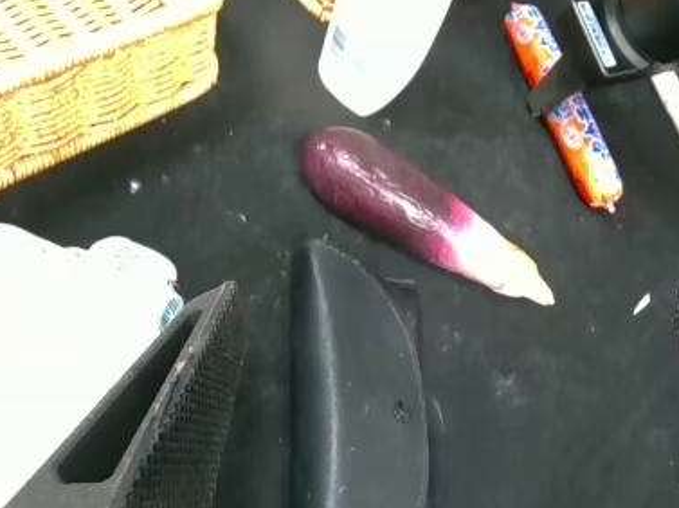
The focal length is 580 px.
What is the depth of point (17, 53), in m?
0.299
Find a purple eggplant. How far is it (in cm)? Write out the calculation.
Position in the image: (373, 188)
Edges: (305, 144), (552, 303)
Size in pixels = √((552 − 305)² + (303 − 144)²) = 294 px
Real size ≈ 17.6 cm
Depth = focal length × real size ÷ size in pixels = 580 × 17.6 ÷ 294 = 34.7 cm
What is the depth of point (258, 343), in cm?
29.7
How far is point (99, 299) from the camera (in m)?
0.205
